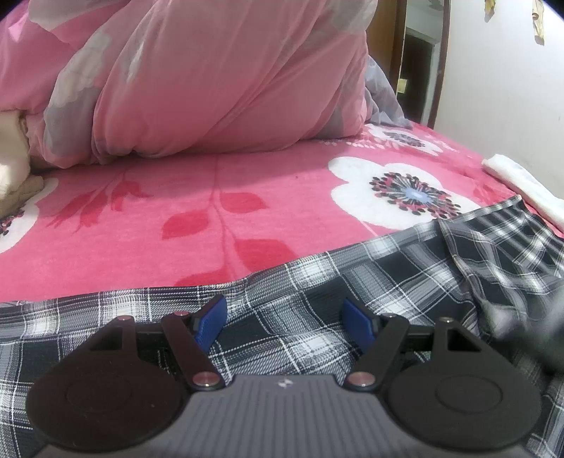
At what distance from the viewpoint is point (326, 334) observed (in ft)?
0.447

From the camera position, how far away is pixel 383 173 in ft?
1.202

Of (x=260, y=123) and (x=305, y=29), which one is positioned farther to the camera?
(x=260, y=123)

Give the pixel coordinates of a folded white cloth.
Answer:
(522, 190)

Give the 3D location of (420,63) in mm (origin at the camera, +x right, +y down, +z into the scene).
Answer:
(1706, -2194, 2414)

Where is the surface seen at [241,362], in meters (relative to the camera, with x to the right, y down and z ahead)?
(-0.021, 0.061, 0.119)

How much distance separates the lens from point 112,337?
7.5 centimetres

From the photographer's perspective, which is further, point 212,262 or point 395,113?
point 395,113

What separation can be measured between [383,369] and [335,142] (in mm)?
451

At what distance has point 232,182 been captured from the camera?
0.300m

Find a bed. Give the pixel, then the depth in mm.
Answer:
[197, 211], 245 mm

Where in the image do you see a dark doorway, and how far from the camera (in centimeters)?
[420,70], 247.6 centimeters

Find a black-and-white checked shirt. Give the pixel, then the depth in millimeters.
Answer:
(317,282), 164 millimeters

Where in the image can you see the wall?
(511, 88)

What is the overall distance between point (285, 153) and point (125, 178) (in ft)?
0.775

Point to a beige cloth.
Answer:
(14, 169)

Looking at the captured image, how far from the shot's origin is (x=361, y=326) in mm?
113

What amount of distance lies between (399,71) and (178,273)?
3327mm

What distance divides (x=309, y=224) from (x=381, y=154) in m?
0.288

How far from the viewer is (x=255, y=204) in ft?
0.864

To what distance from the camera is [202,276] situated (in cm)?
17.7

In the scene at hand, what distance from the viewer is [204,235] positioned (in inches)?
8.49
